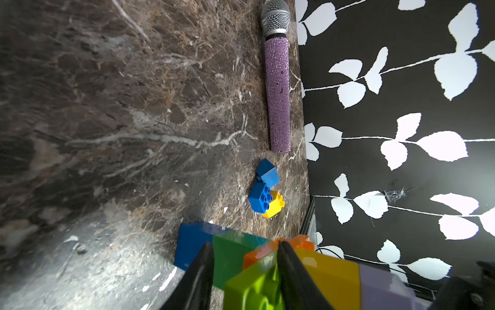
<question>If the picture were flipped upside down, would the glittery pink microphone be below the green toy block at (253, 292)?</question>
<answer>Yes</answer>
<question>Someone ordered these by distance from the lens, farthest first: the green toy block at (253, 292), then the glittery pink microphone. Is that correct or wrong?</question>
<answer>Wrong</answer>
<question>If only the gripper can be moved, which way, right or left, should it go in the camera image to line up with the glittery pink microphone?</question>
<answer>Right</answer>
